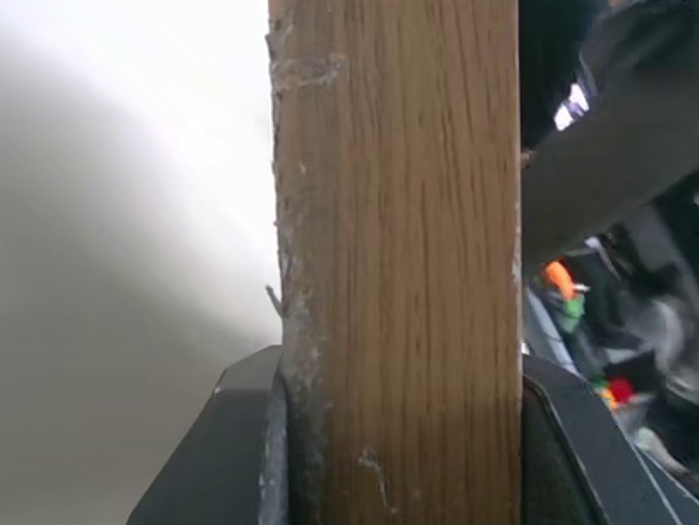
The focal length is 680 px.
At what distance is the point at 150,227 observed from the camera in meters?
0.182

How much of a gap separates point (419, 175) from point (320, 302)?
0.018m

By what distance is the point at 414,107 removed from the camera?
0.076m

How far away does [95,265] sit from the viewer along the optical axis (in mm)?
160

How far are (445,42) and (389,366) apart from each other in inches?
1.41

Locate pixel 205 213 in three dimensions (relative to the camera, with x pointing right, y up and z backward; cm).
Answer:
(-4.4, 1.5, -20.4)

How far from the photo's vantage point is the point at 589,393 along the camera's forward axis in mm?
77

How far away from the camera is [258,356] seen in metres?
0.084

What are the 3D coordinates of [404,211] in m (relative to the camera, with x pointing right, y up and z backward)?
(0.006, 0.005, -0.074)

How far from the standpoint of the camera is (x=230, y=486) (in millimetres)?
60

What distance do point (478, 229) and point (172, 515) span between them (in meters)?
0.043

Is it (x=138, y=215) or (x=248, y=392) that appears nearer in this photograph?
(x=248, y=392)

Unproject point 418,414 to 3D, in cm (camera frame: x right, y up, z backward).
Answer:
(0.7, -1.6, -7.2)

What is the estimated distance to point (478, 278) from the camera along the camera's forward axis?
0.244ft

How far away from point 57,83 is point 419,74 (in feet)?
0.424

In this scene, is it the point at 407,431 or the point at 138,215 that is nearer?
the point at 407,431

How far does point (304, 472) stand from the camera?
0.241 ft

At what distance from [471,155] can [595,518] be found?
1.54 inches

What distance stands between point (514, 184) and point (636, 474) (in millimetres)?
33

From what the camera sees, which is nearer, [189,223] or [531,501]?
[531,501]

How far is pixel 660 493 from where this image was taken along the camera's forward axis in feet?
0.203
